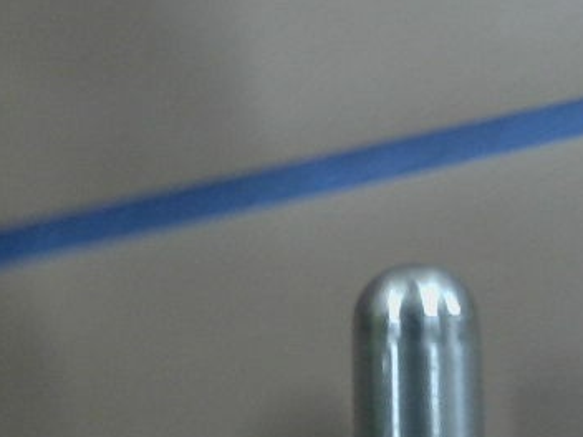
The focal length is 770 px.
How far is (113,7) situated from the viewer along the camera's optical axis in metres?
0.205

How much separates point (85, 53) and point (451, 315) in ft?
0.394

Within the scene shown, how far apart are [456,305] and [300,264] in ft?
0.187

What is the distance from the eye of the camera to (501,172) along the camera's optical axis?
0.193 m

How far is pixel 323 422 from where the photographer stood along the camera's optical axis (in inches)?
7.65

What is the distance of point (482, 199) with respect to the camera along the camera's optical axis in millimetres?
193

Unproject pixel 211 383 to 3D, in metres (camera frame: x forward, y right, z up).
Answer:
(0.198, -0.020, -0.041)

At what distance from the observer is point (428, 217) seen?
0.194 m

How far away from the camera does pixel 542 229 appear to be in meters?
0.191

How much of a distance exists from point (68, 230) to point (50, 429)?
0.050 m

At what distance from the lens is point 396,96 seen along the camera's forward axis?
0.196m

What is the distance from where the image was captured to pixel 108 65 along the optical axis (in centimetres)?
20.4

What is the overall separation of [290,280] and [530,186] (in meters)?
0.066

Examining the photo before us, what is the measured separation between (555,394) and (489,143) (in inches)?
2.57

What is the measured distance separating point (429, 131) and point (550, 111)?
1.25 inches

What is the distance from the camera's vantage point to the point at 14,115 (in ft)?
0.677

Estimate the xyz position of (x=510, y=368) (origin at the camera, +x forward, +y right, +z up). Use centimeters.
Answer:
(19.1, 5.5, -3.8)

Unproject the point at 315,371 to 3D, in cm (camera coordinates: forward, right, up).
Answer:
(19.5, 0.6, -3.8)
